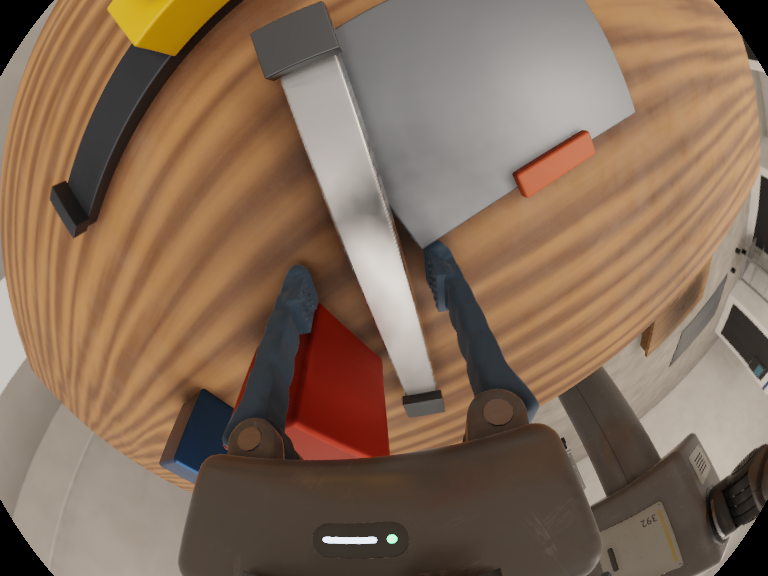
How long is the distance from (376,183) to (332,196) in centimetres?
2.3

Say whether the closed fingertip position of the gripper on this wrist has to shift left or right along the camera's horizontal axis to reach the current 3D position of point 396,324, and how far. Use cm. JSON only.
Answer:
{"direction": "right", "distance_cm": 1.9}

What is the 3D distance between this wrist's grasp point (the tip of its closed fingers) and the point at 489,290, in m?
0.095

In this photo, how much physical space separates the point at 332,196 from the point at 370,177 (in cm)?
2.2

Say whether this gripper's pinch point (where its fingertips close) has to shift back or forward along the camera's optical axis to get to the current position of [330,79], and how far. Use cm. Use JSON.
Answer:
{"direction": "back", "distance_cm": 8.4}

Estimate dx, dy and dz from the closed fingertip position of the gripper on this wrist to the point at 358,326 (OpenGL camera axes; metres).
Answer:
(-0.010, -0.039, -0.028)

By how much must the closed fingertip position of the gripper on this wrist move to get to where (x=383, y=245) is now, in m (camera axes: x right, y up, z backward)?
(0.010, 0.014, 0.034)

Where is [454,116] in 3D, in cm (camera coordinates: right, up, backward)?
(3.9, 9.4, -12.1)

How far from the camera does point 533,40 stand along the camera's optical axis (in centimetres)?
9.0

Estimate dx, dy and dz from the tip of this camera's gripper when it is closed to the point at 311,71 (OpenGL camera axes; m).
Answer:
(-0.023, 0.090, 0.087)

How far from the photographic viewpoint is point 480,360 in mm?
87

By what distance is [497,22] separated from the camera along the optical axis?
8.6 centimetres

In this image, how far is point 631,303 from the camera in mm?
221

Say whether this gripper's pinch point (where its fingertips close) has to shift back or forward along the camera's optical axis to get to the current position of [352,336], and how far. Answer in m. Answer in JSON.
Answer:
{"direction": "forward", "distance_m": 0.024}

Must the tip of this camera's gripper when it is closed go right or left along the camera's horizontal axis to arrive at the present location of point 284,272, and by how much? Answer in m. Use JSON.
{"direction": "left", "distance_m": 0.059}

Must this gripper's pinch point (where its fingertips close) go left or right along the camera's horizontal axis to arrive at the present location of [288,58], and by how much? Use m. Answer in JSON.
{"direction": "left", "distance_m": 0.031}

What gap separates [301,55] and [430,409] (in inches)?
10.54

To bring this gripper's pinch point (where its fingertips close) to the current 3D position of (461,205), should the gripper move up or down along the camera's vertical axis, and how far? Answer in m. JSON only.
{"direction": "up", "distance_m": 0.041}

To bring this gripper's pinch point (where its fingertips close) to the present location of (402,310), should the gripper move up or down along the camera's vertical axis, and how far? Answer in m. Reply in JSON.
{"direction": "down", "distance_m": 0.023}

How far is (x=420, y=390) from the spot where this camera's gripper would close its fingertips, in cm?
11.8
